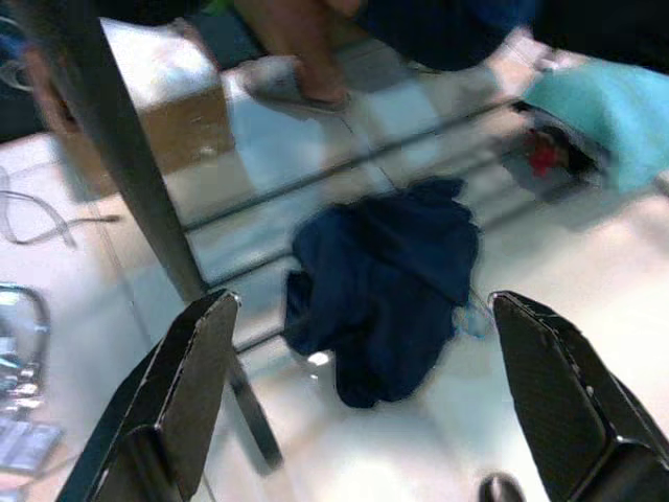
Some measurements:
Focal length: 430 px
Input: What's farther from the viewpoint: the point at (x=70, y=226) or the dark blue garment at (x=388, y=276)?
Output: the point at (x=70, y=226)
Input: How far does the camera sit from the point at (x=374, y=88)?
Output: It's about 102.3 centimeters away.
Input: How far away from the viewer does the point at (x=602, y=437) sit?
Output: Roughly 6.8 centimeters.
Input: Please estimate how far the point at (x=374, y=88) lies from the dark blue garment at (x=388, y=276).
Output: 54.7 centimeters
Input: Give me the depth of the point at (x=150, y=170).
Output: The depth is 19.4 centimeters.
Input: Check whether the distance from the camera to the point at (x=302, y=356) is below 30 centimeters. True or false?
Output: False
